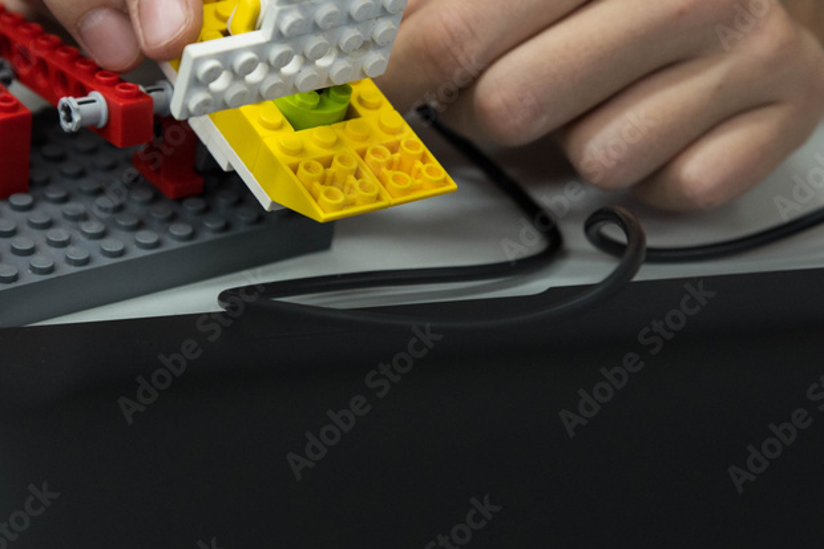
What's the actual width across the yellow lego plate, in centimeters?

Roughly 3.3 cm.

i need the depth for the yellow lego plate
Report lengths in centimeters.

Roughly 36.9 cm.

In three-dimensional space, how far apart are the yellow lego plate at column 322, row 152 and the lego construction model at column 13, row 173, in centimeters?

Roughly 6.9 cm.

